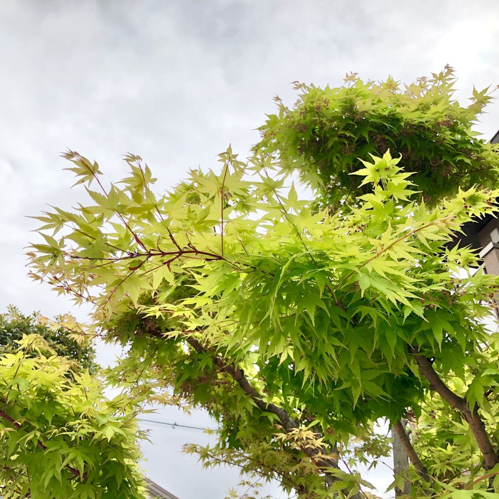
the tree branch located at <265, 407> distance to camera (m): 1.99
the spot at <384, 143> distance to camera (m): 1.81
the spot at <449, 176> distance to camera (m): 1.88
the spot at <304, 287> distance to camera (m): 1.10
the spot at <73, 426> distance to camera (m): 1.57
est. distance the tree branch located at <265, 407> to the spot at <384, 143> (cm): 97
